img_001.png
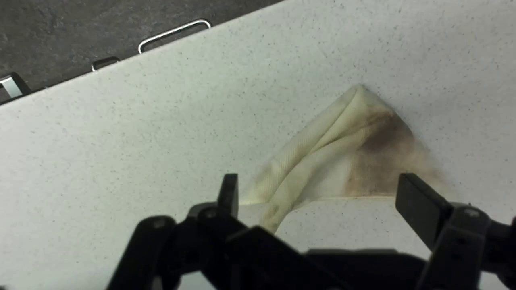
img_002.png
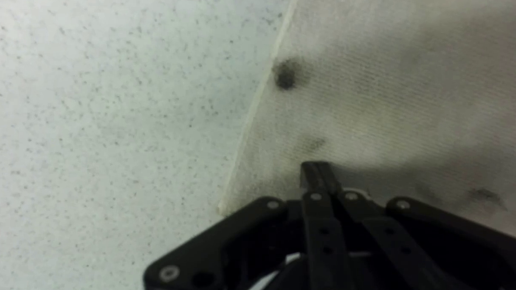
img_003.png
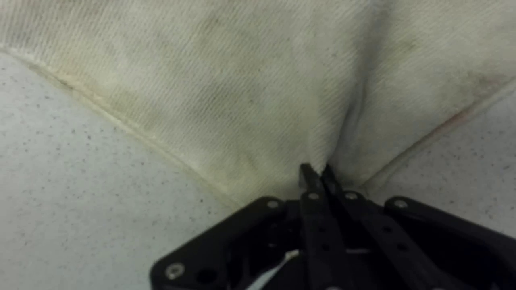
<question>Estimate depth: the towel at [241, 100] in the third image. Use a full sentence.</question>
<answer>The towel at [241, 100] in the third image has a depth from the camera of 17.1 cm.</answer>
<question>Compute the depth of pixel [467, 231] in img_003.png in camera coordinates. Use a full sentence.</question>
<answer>The distance from the camera to pixel [467, 231] in img_003.png is 10.2 cm.</answer>
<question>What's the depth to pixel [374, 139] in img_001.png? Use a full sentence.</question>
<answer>The camera sees pixel [374, 139] in img_001.png at a depth of 31.9 cm.</answer>
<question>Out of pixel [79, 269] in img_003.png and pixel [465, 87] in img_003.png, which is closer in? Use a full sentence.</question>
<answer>Weighing pixel [79, 269] in img_003.png against pixel [465, 87] in img_003.png for camera distance, the nearer is pixel [465, 87] in img_003.png.</answer>
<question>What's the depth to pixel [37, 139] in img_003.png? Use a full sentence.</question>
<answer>The distance between the lens and pixel [37, 139] in img_003.png is 19.3 cm.</answer>
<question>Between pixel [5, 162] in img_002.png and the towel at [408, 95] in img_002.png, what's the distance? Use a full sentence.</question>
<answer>Taking depth into account, pixel [5, 162] in img_002.png and the towel at [408, 95] in img_002.png are 23.2 cm apart.</answer>
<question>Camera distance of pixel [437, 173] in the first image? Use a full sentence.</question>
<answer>Relative to the camera, pixel [437, 173] in the first image sits at a depth of 34.7 cm.</answer>
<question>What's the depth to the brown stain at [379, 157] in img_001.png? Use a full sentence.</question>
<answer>Relative to the camera, the brown stain at [379, 157] in img_001.png sits at a depth of 33.6 cm.</answer>
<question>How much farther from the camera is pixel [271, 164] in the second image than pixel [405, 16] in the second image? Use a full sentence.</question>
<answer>Pixel [271, 164] in the second image sits deeper in the scene than pixel [405, 16] in the second image, by 3.4 cm.</answer>
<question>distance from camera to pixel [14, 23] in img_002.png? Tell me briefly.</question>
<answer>Pixel [14, 23] in img_002.png is at a depth of 15.6 cm.</answer>
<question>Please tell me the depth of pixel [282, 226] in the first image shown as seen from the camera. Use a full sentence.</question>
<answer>Relative to the camera, pixel [282, 226] in the first image shown sits at a depth of 39.4 cm.</answer>
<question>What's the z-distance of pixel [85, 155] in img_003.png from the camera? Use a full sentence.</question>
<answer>The range from the camera to pixel [85, 155] in img_003.png is 19.6 cm.</answer>
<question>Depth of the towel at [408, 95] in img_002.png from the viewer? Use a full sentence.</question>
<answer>Seen from the camera, the towel at [408, 95] in img_002.png lies at a depth of 15.4 cm.</answer>
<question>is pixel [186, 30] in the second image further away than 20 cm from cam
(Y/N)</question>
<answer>N.</answer>
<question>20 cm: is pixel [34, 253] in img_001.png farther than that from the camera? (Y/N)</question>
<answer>Y.</answer>
